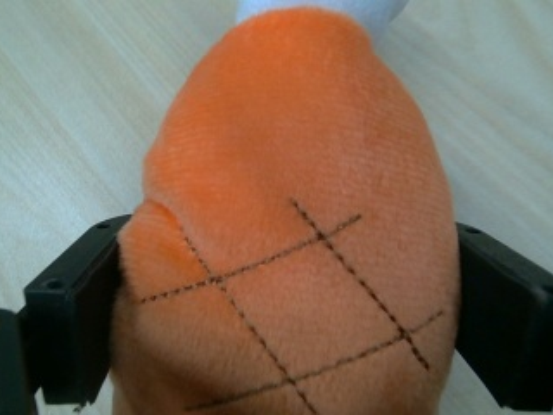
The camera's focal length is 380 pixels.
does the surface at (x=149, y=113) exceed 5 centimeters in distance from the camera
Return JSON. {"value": true}
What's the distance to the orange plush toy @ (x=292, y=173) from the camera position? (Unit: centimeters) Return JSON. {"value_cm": 6.0}
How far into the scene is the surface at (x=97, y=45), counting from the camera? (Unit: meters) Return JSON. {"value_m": 0.134}
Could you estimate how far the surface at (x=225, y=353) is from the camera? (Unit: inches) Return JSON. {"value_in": 2.4}
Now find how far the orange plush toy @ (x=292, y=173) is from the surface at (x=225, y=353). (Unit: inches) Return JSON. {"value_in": 1.2}
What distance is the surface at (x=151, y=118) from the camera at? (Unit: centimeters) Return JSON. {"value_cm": 13.0}
